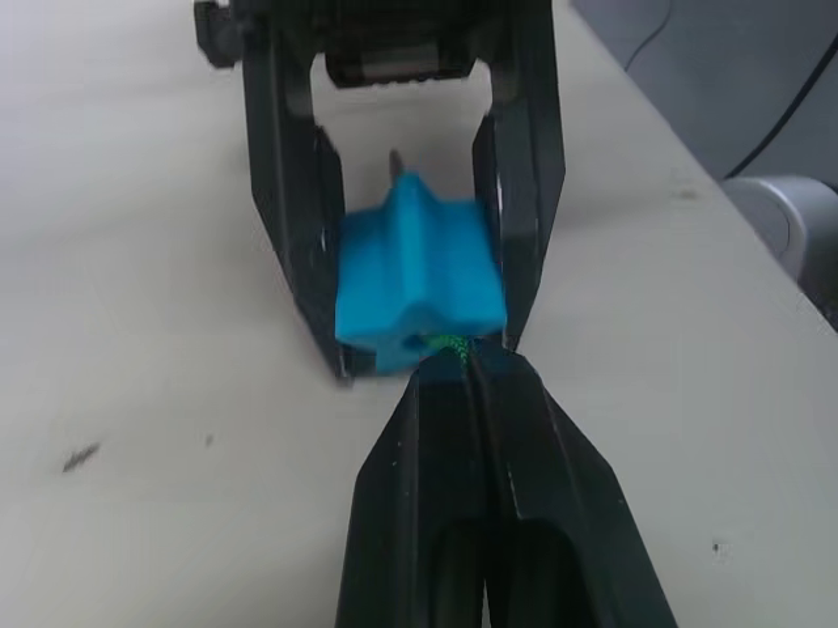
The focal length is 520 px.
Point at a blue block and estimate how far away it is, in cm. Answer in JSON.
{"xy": [420, 275], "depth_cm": 9.0}
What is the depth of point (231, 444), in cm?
10.1
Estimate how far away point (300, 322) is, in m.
0.118
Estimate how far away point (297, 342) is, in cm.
11.5
